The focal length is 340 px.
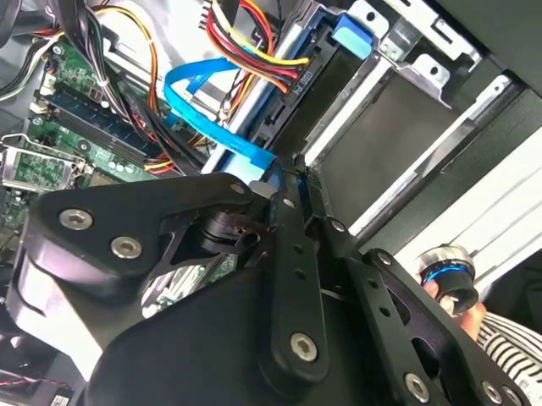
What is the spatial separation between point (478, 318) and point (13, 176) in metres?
0.526

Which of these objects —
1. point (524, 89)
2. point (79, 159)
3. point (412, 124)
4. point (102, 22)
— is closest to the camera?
point (524, 89)

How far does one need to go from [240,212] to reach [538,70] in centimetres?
12.4

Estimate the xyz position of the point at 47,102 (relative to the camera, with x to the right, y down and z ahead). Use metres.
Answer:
(-0.186, -0.083, 0.278)

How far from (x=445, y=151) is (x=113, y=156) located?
288mm

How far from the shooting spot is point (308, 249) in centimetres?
9.3

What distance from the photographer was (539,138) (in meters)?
0.322

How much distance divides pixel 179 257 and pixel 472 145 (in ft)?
0.414

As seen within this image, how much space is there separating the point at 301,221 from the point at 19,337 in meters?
0.320

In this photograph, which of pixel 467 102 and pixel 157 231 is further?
pixel 467 102

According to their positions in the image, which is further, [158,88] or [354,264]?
[158,88]

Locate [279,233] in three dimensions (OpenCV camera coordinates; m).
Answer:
(0.003, 0.009, 0.095)

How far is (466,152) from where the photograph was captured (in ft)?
0.467

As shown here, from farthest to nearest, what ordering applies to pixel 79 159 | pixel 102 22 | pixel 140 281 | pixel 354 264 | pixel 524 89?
pixel 79 159
pixel 102 22
pixel 524 89
pixel 354 264
pixel 140 281

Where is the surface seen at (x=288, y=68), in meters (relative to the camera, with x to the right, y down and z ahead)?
(0.008, -0.056, 0.142)

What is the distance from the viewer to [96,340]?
2.36 inches

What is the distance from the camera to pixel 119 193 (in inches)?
3.24

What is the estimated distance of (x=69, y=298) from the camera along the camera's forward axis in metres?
0.063

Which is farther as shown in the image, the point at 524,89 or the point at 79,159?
the point at 79,159

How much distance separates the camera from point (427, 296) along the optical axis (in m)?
0.105

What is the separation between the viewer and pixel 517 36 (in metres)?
0.119

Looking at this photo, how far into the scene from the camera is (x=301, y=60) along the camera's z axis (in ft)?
0.459
